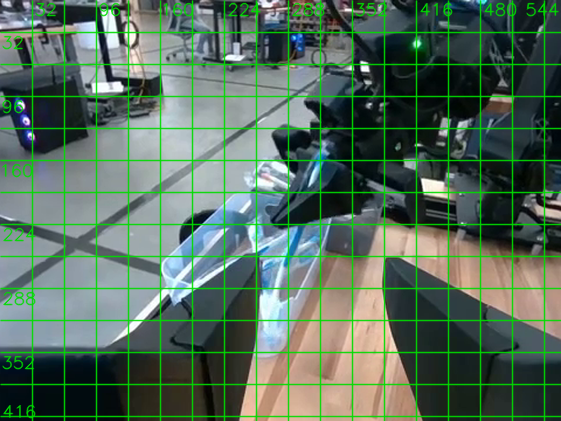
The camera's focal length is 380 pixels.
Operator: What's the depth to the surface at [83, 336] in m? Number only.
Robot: 1.496
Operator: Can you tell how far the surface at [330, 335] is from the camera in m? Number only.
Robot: 0.413
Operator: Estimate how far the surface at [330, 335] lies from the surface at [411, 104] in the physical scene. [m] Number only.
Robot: 0.254
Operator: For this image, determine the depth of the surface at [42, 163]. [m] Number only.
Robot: 2.932
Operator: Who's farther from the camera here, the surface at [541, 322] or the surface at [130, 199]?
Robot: surface at [130, 199]
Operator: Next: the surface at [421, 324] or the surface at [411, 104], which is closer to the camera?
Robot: surface at [421, 324]
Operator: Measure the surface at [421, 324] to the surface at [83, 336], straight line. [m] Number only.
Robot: 1.695
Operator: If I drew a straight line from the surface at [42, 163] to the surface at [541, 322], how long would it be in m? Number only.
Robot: 3.321
